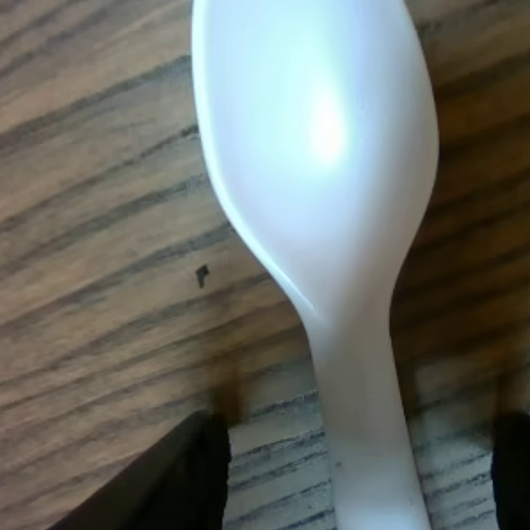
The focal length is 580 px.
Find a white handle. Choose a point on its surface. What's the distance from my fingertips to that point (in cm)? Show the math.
Where the fingertips would meet: pixel (349, 445), depth ≈ 9.5 cm
White handle: pixel (377, 493), depth ≈ 9.2 cm
Forward = object depth - fingertip depth = 9.2 - 9.5 = -0.3 cm
Right of the fingertips ≈ 0.5 cm
Down from the fingertips ≈ 0.7 cm
Distance = sqrt(forward^2 + right^2 + down^2) = sqrt((-0.3)^2 + 0.5^2 + 0.7^2) = 0.9 cm
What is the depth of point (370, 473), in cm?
9.2
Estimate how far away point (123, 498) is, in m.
0.064
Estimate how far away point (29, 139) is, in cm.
9.1
